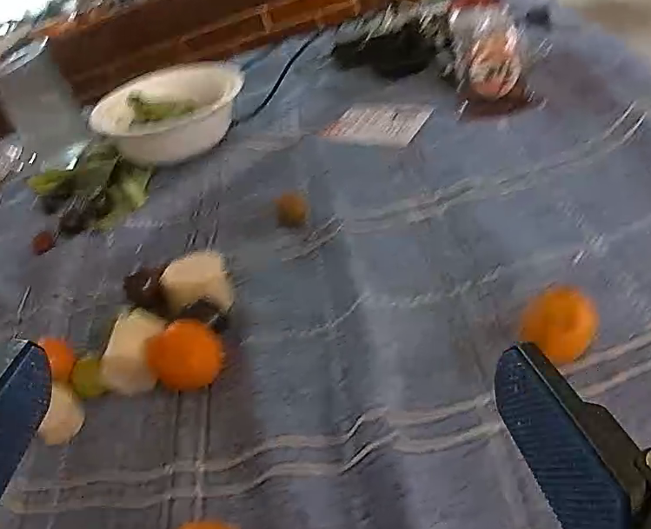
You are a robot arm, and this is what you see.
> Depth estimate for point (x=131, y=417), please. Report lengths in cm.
26.5 centimetres
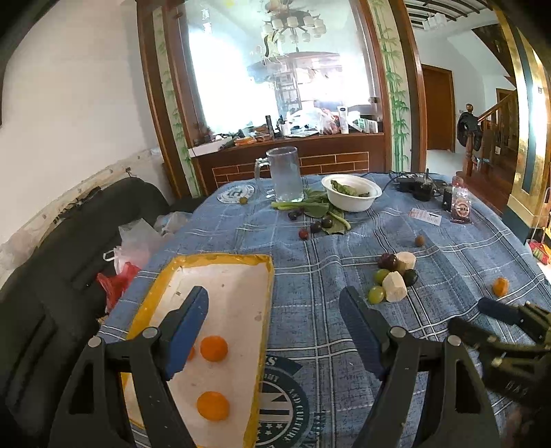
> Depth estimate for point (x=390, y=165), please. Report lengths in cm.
109.5 centimetres
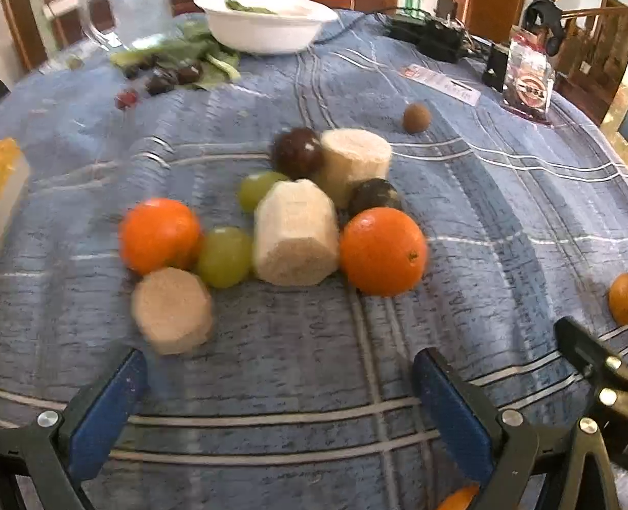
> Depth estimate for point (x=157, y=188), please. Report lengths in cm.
15.5 centimetres
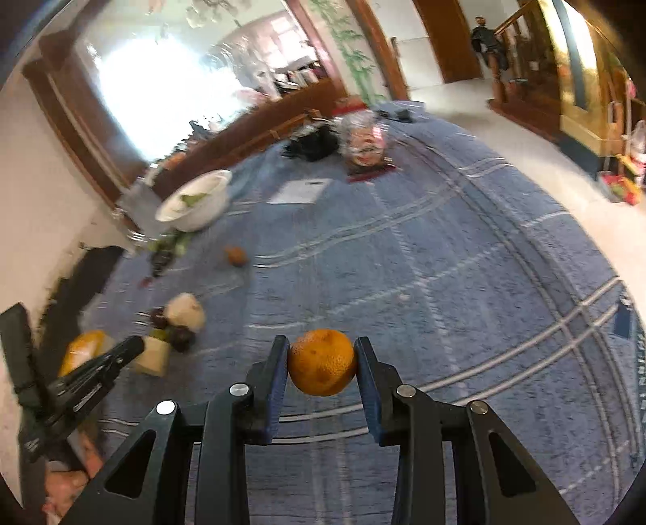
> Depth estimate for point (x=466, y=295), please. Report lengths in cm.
13.5 centimetres
